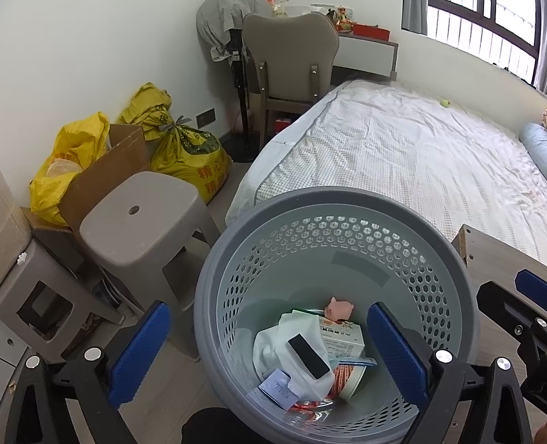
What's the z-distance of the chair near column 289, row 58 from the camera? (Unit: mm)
978 millimeters
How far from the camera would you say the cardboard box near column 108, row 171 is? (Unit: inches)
24.8 inches
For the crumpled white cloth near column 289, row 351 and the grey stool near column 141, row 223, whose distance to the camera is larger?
the grey stool
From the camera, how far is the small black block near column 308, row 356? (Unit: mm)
282 millimeters
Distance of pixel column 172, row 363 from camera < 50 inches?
yes
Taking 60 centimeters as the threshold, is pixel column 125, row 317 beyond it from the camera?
yes
